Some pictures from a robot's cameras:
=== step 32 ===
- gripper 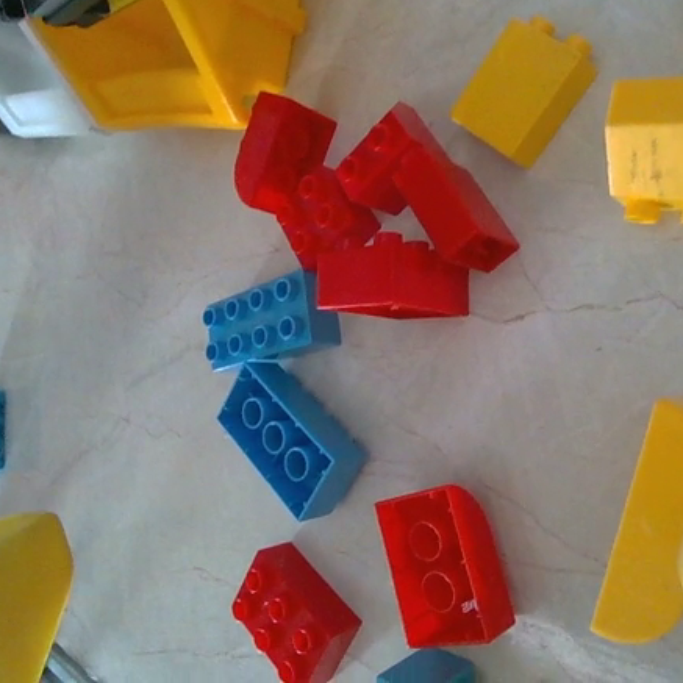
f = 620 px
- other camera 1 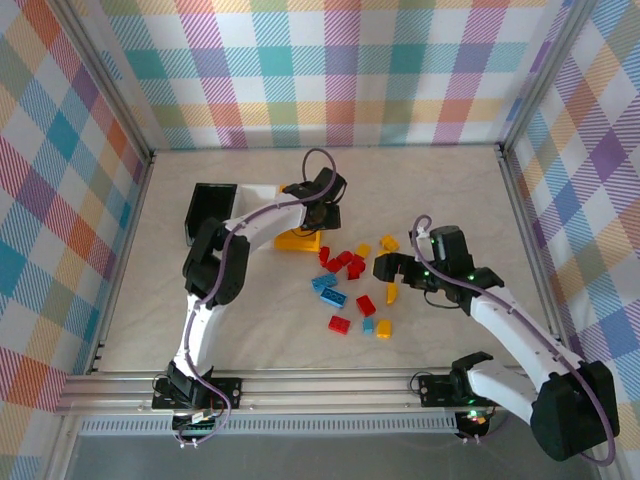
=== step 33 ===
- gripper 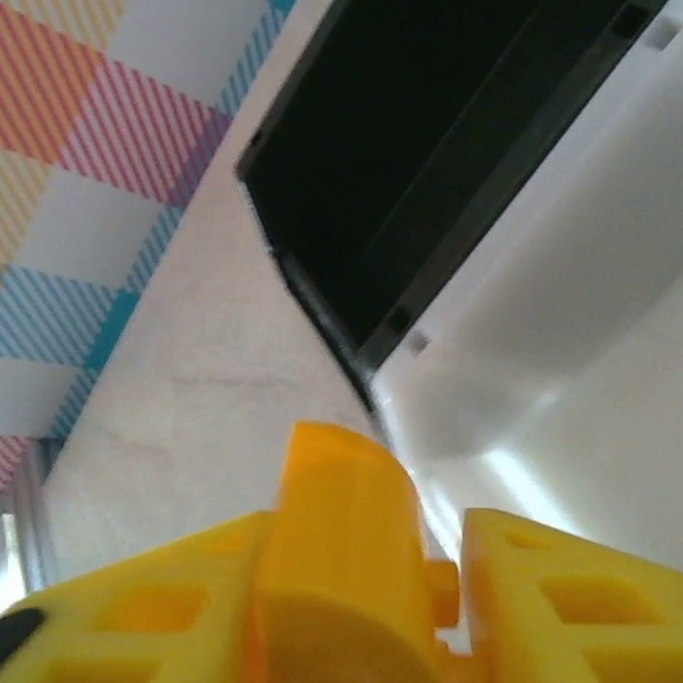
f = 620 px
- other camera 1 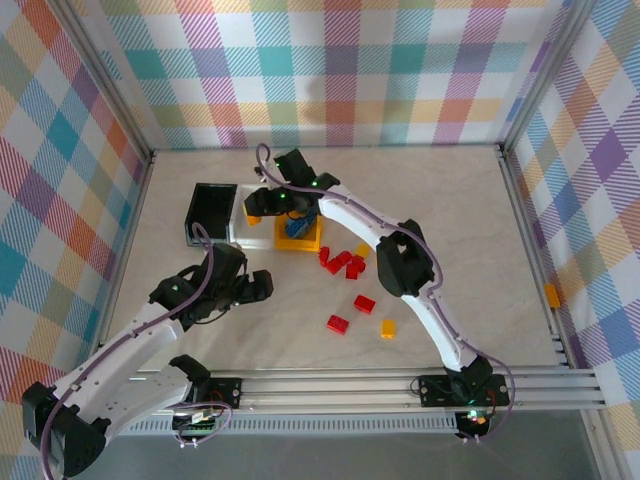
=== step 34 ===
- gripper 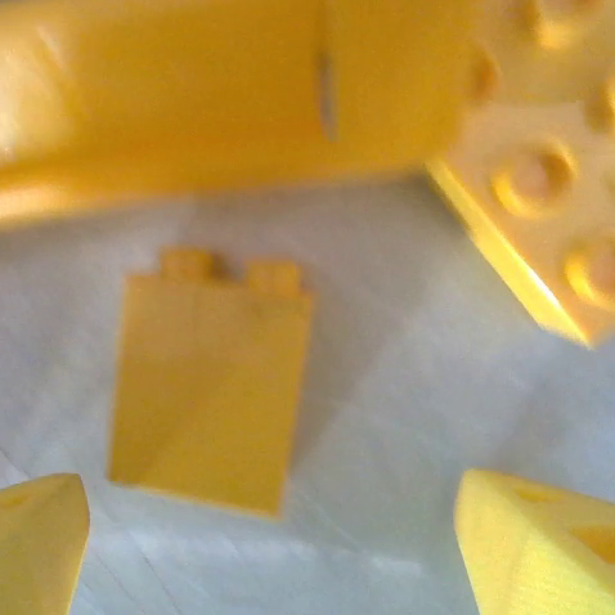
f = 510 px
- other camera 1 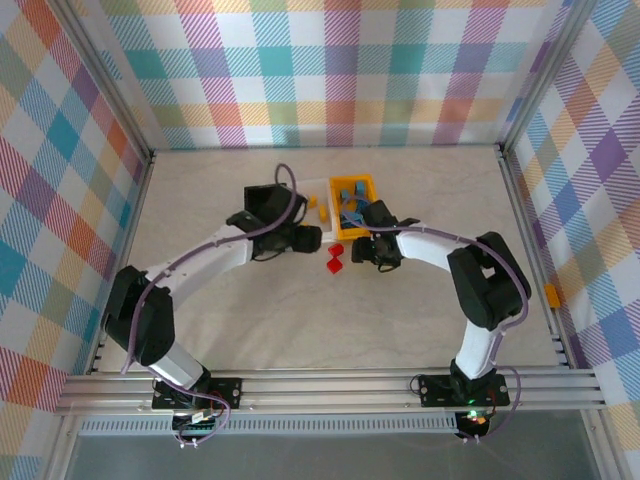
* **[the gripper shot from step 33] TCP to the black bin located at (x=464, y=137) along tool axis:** 20.6 cm.
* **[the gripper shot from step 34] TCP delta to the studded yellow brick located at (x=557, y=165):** Right 3.8 cm, up 6.0 cm, forward 0.1 cm.
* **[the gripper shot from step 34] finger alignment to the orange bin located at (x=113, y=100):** Left 1.9 cm, up 6.8 cm.
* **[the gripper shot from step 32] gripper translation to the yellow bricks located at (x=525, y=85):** Right 5.1 cm, up 5.0 cm, forward 14.5 cm.
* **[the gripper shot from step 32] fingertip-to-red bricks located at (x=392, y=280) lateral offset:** Right 0.7 cm.
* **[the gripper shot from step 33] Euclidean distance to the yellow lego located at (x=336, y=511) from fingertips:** 2.1 cm.
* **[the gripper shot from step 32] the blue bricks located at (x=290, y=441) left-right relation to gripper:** Left.
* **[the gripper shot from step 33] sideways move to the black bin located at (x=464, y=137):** Right 4.2 cm.
